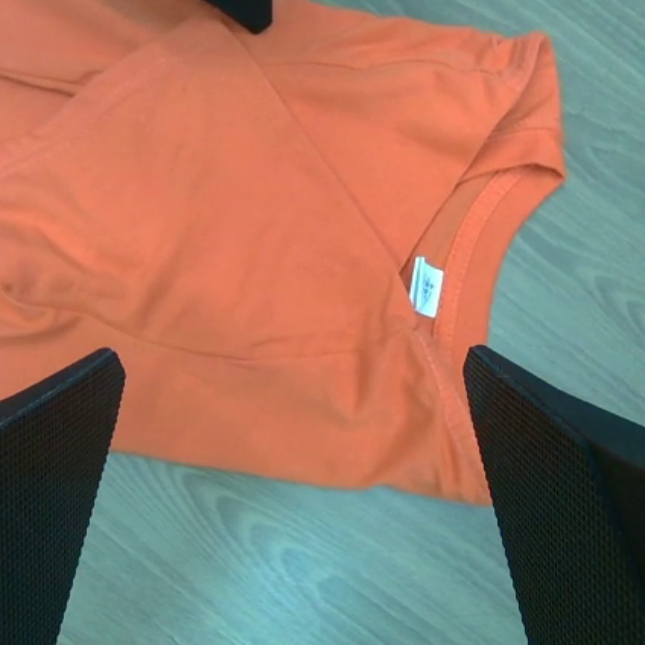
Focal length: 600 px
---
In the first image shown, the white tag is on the right.
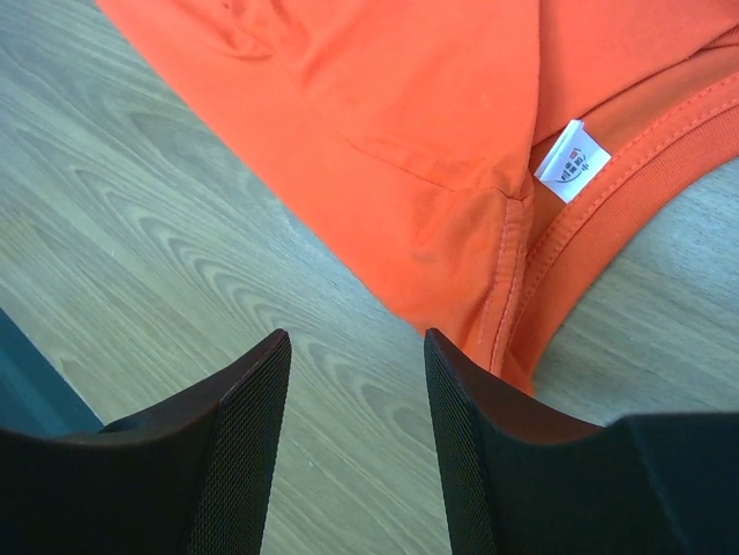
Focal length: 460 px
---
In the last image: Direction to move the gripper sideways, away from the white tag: left.
